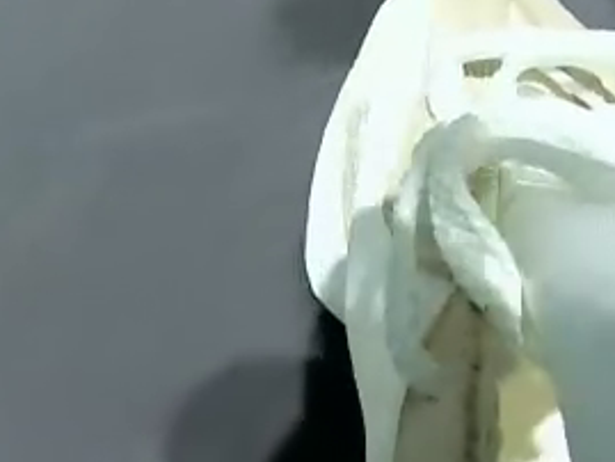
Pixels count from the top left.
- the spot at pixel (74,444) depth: 15.9 centimeters
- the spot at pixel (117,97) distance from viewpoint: 20.4 centimeters
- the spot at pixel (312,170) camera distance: 18.0 centimeters
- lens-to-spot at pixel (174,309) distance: 16.9 centimeters
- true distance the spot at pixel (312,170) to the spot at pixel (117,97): 10.1 centimeters
